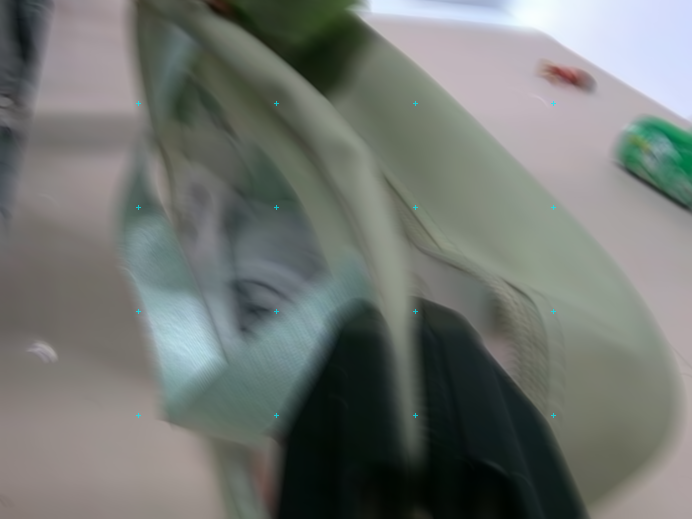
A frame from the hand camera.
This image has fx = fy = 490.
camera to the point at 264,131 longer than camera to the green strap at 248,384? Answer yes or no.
Yes.
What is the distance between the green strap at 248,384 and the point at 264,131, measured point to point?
About 6.5cm.
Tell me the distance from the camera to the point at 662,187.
About 47.1cm.
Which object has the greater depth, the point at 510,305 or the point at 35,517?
The point at 35,517.
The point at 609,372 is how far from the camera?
About 9.4cm.
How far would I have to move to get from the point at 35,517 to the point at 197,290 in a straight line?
About 10.8cm.
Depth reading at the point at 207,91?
About 15.9cm.
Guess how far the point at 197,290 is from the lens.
About 17.8cm.
